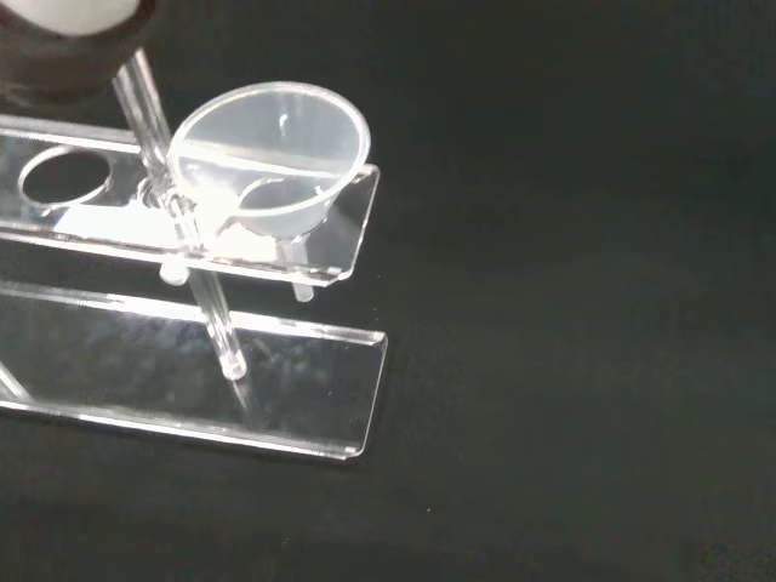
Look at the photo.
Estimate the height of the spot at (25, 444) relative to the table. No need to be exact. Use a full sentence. The spot at (25, 444) is 0 in above the table.
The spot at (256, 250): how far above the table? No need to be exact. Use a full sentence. Relative to the table, the height of the spot at (256, 250) is 7 in.
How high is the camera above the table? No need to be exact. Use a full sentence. The camera is 17 in above the table.
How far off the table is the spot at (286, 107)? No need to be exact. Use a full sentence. Relative to the table, the height of the spot at (286, 107) is 8 in.
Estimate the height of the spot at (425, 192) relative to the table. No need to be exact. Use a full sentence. Relative to the table, the height of the spot at (425, 192) is 0 in.
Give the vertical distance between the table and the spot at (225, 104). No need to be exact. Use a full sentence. Measured up from the table, the spot at (225, 104) is at 8 in.
